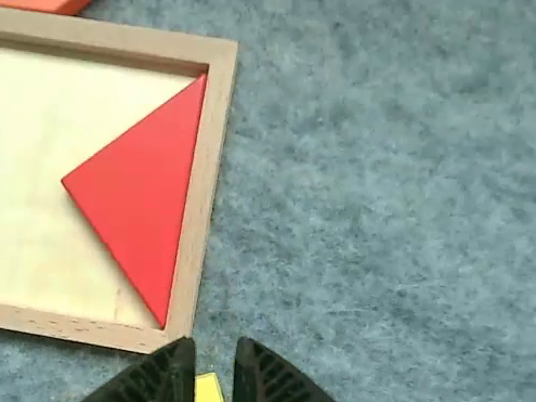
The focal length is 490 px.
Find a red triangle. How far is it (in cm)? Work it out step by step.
Position in the image: (129, 189)
Edge pixels: (63, 180), (184, 201)
Size in pixels = sqrt((184 - 63)^2 + (201 - 180)^2) = 123 px
True size ≈ 4.7 cm
Depth = focal length * true size / size in pixels = 490 * 4.7 / 123 = 18.7 cm
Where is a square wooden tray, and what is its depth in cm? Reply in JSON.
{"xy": [25, 92], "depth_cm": 19.7}
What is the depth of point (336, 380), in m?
0.187
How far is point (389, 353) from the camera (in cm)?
18.6
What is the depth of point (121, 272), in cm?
19.2
